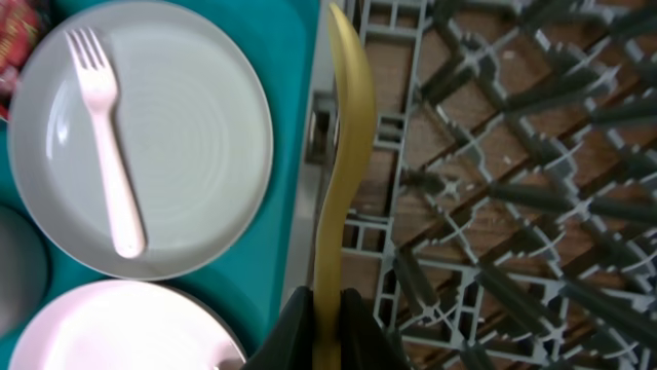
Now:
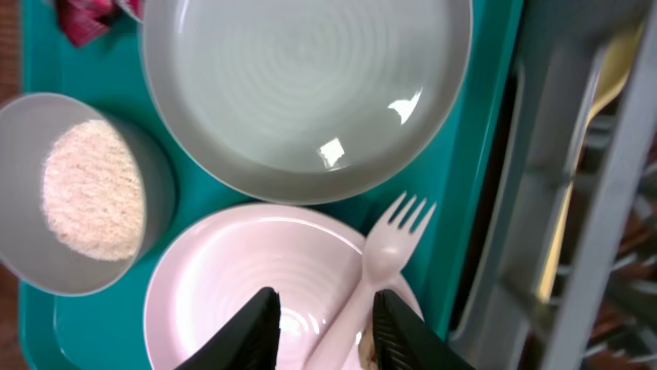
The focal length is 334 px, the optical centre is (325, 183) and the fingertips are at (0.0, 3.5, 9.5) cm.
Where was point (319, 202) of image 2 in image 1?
[171, 276]
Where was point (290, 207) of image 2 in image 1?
[140, 283]
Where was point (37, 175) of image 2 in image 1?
out of view
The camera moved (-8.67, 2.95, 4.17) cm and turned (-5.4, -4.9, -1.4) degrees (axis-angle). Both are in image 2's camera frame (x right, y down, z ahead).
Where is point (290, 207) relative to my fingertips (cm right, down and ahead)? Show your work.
In image 1: (140, 283)
Lens distortion: small
Corrected for the turn = (140, 283) rotated by (5.4, 4.9, 1.4) degrees = (177, 242)
Shift in x = 177 - 290 = -113 px
Pixels from centre = 177 - 325 = -148 px
Depth = (focal length · move right - pixels from centre · move ahead) / shift = (334 · (-8.67) - (-148) · 4.17) / (-113) = (-2895.78 - (-617.16)) / (-113) = -2278.62 / (-113) = 20.2 cm
Right of the camera = (x - centre x) · depth / focal length = (290 - 325) · 20.2 / 334 = -2.1 cm
Down from the camera = (y - centre y) · depth / focal length = (207 - 183) · 20.2 / 334 = 1.5 cm
Offset = (right, down, depth) - fingertips = (-2.1, 1.5, 20.2) - (0.0, 3.5, 9.5) = (-2.1, -2.0, 10.7) cm
Between the fingers? no
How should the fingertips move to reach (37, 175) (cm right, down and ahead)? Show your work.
In image 1: out of view, so can't triangulate
Estimated depth ≈ 23.0 cm
Right of the camera ≈ -20.1 cm
Down from the camera ≈ -0.6 cm
Offset = (right, down, depth) - fingertips = (-20.1, -0.6, 23.0) - (0.0, 3.5, 9.5) = (-20.1, -4.1, 13.5) cm
Between the fingers? no
